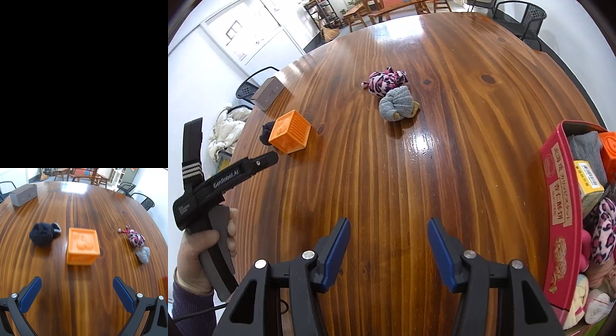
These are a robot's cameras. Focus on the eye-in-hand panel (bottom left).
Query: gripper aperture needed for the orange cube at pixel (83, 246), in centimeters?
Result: Maybe 5.5 centimeters.
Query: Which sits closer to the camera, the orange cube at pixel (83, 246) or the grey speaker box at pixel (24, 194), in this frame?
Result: Should be the orange cube.
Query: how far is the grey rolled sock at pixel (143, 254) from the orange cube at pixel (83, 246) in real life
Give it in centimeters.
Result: Close to 18.2 centimeters.
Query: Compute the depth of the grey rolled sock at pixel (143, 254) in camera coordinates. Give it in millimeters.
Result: Estimated at 190 millimeters.
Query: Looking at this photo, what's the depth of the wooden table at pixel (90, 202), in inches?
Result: 12.5 inches, roughly.
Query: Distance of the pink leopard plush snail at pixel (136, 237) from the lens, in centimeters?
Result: I'd say 20.9 centimeters.
